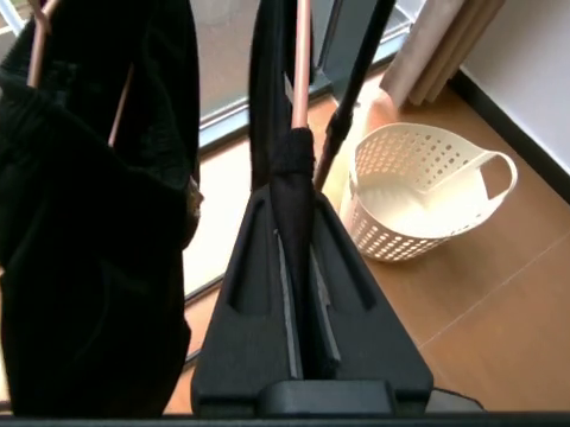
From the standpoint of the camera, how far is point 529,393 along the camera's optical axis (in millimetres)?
1192

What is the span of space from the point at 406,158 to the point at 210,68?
27.61 inches

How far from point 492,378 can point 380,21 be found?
1.19 metres

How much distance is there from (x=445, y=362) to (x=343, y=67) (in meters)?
1.07

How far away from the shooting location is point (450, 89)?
5.232 feet

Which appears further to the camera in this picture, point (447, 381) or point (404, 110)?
point (404, 110)

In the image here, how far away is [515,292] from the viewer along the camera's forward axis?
132.5 cm

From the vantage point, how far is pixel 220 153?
4.775 ft

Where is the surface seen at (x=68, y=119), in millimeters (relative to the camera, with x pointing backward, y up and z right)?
(-194, 50, -114)

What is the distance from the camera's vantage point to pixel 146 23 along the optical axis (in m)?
0.32

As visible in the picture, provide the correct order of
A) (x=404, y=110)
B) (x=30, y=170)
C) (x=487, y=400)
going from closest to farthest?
(x=30, y=170)
(x=487, y=400)
(x=404, y=110)

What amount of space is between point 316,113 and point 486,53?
0.62m

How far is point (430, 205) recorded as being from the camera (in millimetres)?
1326

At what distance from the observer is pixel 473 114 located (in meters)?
1.54

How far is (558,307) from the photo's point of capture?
1.31 metres

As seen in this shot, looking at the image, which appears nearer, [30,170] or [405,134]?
[30,170]

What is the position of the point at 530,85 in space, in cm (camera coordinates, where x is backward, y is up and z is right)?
(-132.1, 42.3, 80.9)

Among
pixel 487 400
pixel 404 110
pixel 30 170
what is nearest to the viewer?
pixel 30 170

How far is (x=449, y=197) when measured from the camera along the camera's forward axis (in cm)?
126.1

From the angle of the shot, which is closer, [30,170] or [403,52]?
[30,170]

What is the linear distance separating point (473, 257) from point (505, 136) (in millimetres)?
492

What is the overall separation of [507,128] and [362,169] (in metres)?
0.60

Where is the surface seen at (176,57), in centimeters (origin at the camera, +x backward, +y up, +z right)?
(-38.4, 15.9, -11.1)
